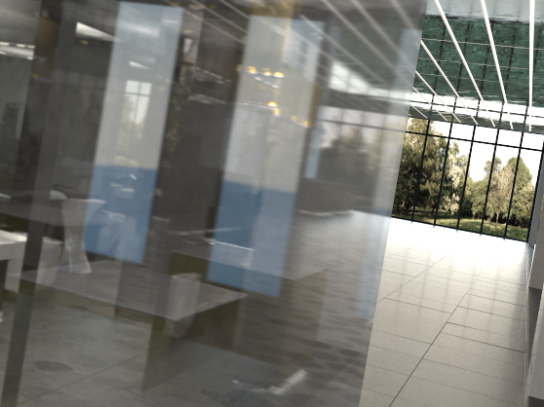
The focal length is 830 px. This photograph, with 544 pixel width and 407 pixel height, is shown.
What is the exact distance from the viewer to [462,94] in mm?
34177

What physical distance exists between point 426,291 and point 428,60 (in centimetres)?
972

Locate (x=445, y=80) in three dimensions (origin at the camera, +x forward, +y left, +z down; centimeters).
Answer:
(3026, -593, -433)

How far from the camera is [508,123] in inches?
1741

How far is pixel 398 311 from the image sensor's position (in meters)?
15.1

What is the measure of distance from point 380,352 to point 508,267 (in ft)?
61.8

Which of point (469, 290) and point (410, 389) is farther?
point (469, 290)

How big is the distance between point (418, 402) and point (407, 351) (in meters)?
2.54

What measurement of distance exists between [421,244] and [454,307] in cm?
1540

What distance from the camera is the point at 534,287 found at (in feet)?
78.2

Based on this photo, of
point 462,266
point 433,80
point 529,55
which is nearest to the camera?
point 529,55

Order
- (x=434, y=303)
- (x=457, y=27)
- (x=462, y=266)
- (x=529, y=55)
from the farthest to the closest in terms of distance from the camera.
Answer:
1. (x=462, y=266)
2. (x=529, y=55)
3. (x=457, y=27)
4. (x=434, y=303)

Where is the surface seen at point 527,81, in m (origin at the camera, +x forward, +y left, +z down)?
(27.53, -7.83, -3.85)

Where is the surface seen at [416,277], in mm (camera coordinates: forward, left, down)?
(21127, -3401, 1727)

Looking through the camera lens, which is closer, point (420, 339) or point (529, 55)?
point (420, 339)

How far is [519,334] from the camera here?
49.8 ft

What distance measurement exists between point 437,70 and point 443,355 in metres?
17.5

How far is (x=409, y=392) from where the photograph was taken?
31.3ft

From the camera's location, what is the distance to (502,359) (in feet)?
41.2

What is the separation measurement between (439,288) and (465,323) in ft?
14.5

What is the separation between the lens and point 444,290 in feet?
63.7

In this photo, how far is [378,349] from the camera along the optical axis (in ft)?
37.8

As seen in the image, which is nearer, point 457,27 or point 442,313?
point 442,313
